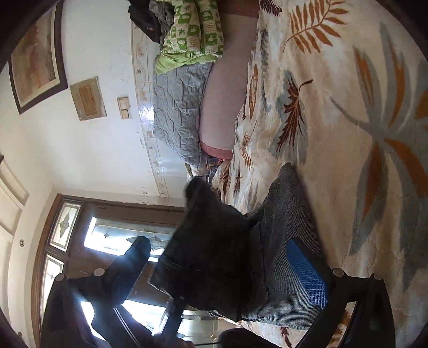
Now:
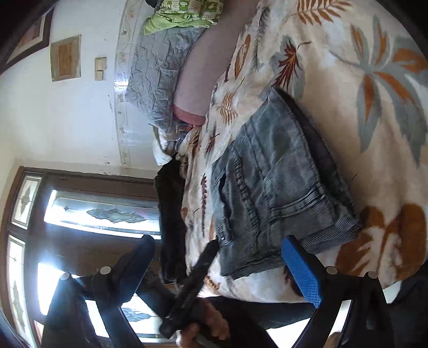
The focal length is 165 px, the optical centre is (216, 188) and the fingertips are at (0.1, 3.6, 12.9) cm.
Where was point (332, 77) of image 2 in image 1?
[334, 142]
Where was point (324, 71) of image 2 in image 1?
[326, 132]
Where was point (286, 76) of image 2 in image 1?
[292, 129]
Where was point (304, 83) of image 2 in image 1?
[307, 144]
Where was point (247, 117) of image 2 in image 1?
[262, 173]
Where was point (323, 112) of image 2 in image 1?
[323, 191]
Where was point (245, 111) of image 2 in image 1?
[259, 164]
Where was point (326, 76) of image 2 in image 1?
[328, 139]
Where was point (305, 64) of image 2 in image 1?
[307, 115]
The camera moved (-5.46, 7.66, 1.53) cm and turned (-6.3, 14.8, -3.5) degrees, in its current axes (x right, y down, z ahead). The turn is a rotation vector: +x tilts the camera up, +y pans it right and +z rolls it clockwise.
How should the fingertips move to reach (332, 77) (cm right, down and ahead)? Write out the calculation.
Same point in image 1: (334, 142)
Lens distortion: too large to triangulate
Depth: about 12.0 cm
Right of the camera: about 13.3 cm
Down from the camera: about -12.8 cm
From the fingertips = (right, down, depth) - fingertips = (13.3, -12.8, 12.0) - (0.1, 3.6, 12.9) = (13.2, -16.4, -0.9) cm
Between the fingers? no
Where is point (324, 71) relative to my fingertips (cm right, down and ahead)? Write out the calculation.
Same point in image 1: (326, 132)
Lens distortion: too large to triangulate
Depth: about 12.9 cm
Right of the camera: about 13.0 cm
Down from the camera: about -14.3 cm
From the fingertips = (right, down, depth) - fingertips = (13.0, -14.3, 12.9) - (0.1, 3.6, 12.9) = (12.9, -17.9, 0.0) cm
Between the fingers? no
